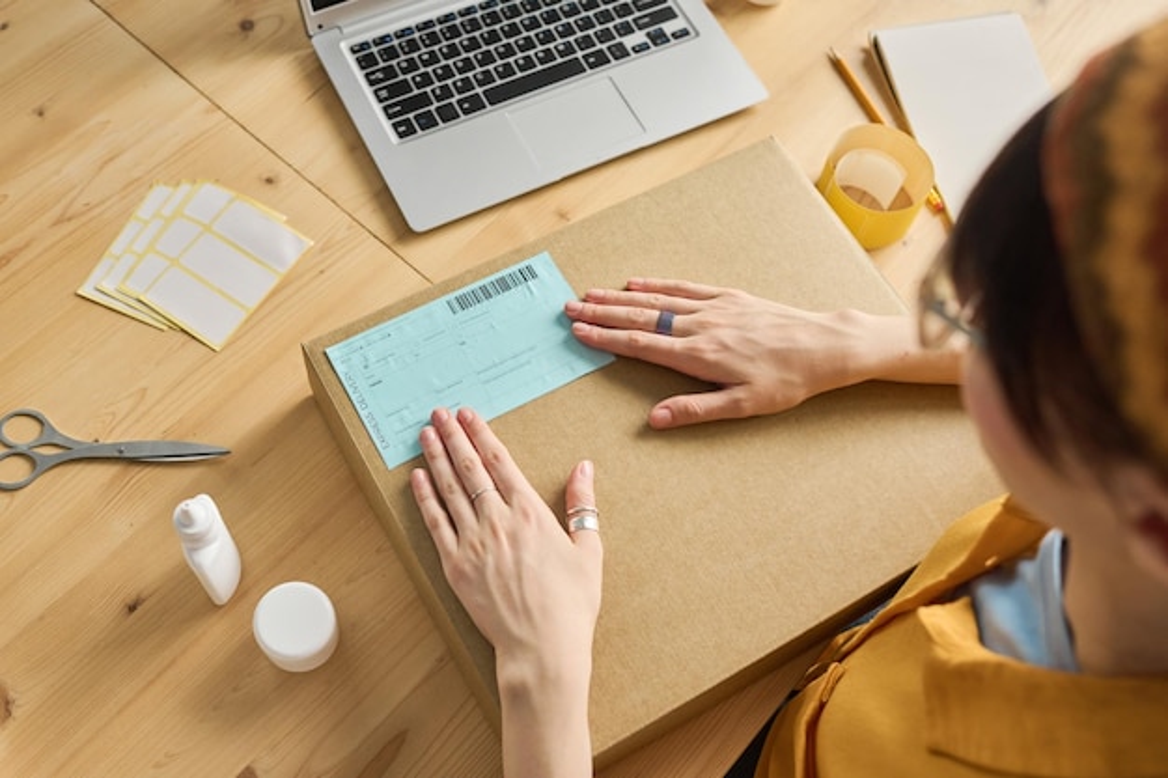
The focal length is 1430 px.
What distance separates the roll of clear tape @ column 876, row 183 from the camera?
122.6 cm.
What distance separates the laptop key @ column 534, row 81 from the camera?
122.5 cm.
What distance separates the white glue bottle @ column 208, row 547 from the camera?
97.8 cm.
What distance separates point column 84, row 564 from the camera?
102.0 cm.
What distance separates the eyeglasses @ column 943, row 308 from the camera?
78.2 cm.
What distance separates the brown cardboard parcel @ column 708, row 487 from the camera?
101.8 cm.
